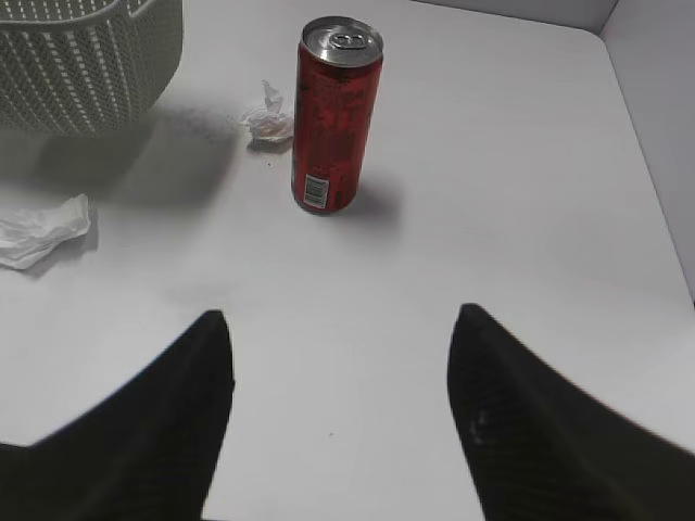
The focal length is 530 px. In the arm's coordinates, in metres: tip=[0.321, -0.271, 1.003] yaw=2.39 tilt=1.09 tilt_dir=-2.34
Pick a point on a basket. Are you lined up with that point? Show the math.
Basket: at (88, 55)
Going straight down, the gripper lands: below the picture
Offset right in the picture ≈ -0.149 m
Offset up in the picture ≈ 0.241 m
Picture right, in the arm's axes = (cos(yaw), sin(yaw)) = (cos(2.39), sin(2.39)) = (-0.731, 0.683)
Picture up, in the arm's axes = (-sin(yaw), cos(yaw)) = (-0.683, -0.731)
Move = offset right × picture right + offset up × picture up = -0.149 × (-0.731, 0.683) + 0.241 × (-0.683, -0.731) = (-0.056, -0.278) m
New position = tip + move = (0.321, -0.271) + (-0.056, -0.278) = (0.265, -0.549) m
Distance to move = √((-0.056)² + (-0.278)²) = 0.284 m
Lined up (within 0.02 m)? 0.284 ≥ 0.02, so no
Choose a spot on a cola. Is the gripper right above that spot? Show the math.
Cola: at (335, 114)
Going straight down, the gripper lands: below the picture
Offset right in the picture ≈ 0.003 m
Offset up in the picture ≈ 0.234 m
Picture right, in the arm's axes = (cos(yaw), sin(yaw)) = (cos(2.39), sin(2.39)) = (-0.731, 0.683)
Picture up, in the arm's axes = (-sin(yaw), cos(yaw)) = (-0.683, -0.731)
Move = offset right × picture right + offset up × picture up = 0.003 × (-0.731, 0.683) + 0.234 × (-0.683, -0.731) = (-0.162, -0.169) m
New position = tip + move = (0.321, -0.271) + (-0.162, -0.169) = (0.159, -0.440) m
Distance to move = √((-0.162)² + (-0.169)²) = 0.234 m
Lined up (within 0.02 m)? 0.234 ≥ 0.02, so no
